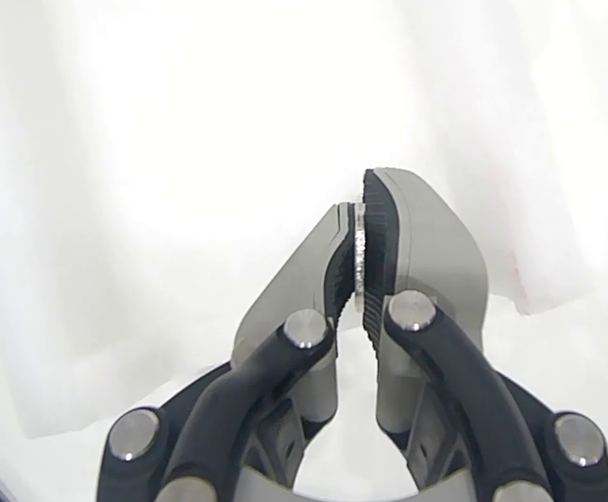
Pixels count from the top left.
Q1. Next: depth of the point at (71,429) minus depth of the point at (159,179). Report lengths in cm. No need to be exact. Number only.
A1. 6

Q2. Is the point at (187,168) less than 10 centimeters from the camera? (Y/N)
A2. N

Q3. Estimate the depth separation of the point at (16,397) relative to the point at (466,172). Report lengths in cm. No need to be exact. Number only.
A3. 6

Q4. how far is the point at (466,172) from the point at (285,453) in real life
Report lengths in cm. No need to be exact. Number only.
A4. 15

